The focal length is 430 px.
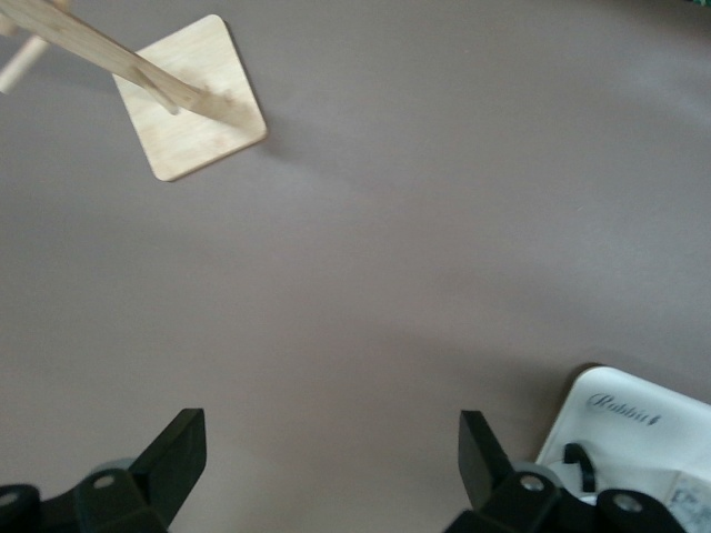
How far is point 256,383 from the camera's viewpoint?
1.921 ft

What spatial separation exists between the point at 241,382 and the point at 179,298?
14.3cm

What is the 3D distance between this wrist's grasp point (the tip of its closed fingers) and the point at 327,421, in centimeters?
44.1

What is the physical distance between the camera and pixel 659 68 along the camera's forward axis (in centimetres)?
48.5

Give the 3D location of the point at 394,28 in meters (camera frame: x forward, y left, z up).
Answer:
(0.512, -0.043, 0.291)

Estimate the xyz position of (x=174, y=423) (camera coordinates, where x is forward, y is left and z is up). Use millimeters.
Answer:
(139, 60, -50)

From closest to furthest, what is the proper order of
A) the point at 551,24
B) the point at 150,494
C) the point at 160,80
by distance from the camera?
the point at 150,494 < the point at 160,80 < the point at 551,24

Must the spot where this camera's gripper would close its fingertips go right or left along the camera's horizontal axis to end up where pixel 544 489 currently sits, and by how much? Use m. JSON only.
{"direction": "right", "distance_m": 0.054}

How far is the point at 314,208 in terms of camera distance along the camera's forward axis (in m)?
0.550

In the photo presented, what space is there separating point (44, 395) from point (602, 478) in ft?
2.558

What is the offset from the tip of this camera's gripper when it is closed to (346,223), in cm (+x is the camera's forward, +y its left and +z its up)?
(38.3, 0.6, 12.2)

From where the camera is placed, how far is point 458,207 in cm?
53.0

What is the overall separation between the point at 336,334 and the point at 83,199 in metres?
0.390

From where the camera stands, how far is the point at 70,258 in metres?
0.594

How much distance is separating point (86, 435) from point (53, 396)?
74mm

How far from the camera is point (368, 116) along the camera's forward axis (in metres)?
0.529

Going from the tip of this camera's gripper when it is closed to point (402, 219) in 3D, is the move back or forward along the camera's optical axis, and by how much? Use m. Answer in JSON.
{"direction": "forward", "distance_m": 0.375}

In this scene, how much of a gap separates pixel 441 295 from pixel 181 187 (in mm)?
367

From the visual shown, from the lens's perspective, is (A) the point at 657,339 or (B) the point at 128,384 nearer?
(A) the point at 657,339

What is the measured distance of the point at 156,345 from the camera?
596 millimetres

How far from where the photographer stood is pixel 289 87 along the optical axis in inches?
21.06

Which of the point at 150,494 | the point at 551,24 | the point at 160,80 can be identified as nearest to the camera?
the point at 150,494

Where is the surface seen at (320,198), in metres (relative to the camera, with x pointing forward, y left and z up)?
(0.547, 0.049, 0.093)

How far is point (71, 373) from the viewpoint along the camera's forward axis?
0.615m

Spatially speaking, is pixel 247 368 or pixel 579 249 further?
pixel 247 368

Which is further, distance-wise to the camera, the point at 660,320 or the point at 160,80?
the point at 660,320

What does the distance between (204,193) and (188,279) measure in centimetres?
11.7
